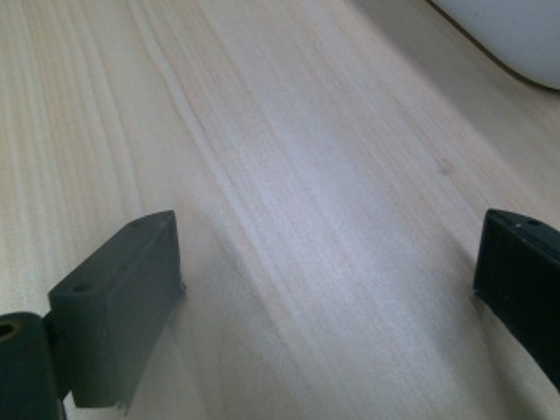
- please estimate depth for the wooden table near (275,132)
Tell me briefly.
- Roughly 127 millimeters from the viewpoint.
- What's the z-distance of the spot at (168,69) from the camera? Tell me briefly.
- Approximately 145 millimeters.
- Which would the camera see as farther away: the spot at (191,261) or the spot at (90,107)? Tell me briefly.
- The spot at (90,107), I'd say.
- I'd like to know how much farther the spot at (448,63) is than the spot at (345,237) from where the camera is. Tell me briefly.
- The gap is 31 millimeters.
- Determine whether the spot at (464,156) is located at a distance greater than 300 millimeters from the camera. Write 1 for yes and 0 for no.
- 0
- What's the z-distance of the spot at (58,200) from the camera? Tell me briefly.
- The camera is 120 millimeters from the spot at (58,200).
